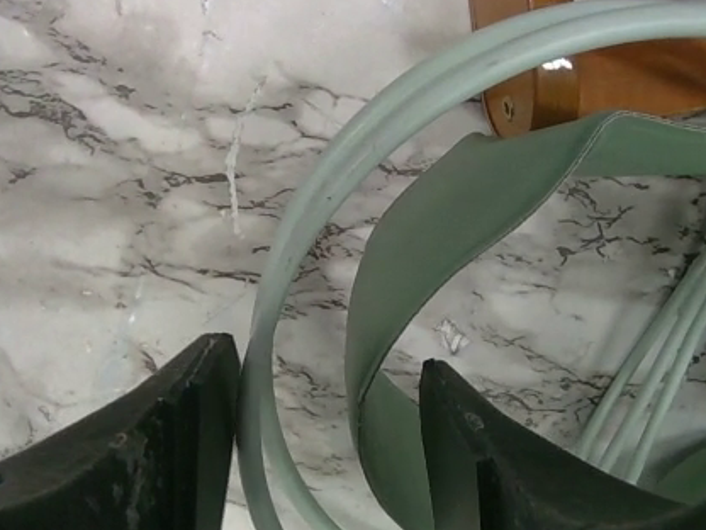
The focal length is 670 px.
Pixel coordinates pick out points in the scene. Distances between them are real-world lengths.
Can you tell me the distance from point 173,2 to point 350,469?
0.481 feet

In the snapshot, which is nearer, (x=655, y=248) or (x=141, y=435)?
(x=141, y=435)

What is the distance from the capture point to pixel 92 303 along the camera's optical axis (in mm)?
190

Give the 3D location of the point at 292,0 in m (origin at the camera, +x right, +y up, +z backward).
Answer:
(-0.016, 0.070, -0.178)

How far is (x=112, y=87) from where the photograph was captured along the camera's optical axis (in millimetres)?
177

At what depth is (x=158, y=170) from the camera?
0.603 ft

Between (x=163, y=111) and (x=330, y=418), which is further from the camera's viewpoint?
(x=330, y=418)

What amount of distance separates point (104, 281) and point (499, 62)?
127 millimetres

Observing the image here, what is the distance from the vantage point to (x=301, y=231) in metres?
0.14

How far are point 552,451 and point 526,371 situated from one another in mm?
125

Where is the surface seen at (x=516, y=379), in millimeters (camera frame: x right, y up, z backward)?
(52, -37, -212)

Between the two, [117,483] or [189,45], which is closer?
[117,483]

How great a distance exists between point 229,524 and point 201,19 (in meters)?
0.15

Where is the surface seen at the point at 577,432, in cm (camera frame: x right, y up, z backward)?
(7.5, -5.6, -21.9)

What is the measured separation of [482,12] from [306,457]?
140 millimetres

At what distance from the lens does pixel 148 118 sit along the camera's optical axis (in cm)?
18.0

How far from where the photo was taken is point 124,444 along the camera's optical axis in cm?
9.1

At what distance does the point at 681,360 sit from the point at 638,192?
5.7 cm

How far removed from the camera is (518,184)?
128mm

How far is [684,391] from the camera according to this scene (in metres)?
0.22

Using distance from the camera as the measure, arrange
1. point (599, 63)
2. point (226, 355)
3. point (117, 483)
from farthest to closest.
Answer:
point (599, 63) > point (226, 355) > point (117, 483)

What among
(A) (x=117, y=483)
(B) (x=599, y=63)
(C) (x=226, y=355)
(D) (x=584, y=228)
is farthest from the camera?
(D) (x=584, y=228)

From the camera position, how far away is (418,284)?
0.13 m
